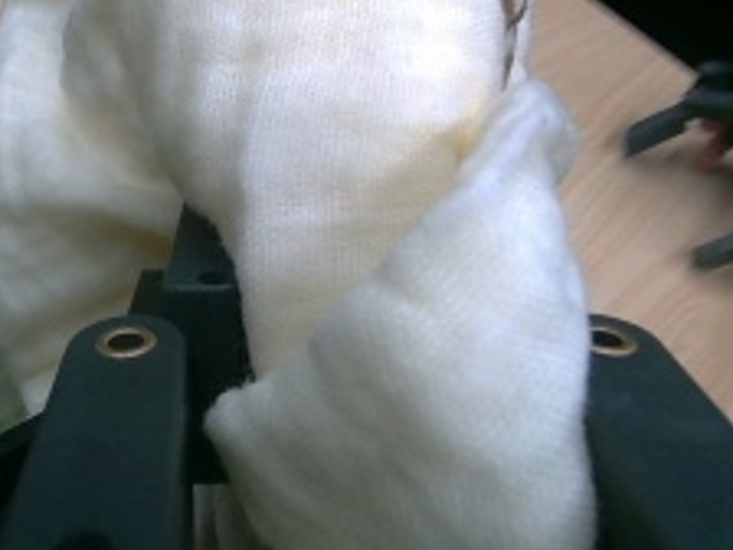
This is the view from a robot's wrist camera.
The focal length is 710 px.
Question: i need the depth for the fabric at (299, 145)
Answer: roughly 8.1 cm

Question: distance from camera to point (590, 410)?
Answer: roughly 7.2 cm

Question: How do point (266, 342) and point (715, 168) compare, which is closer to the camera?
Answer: point (266, 342)

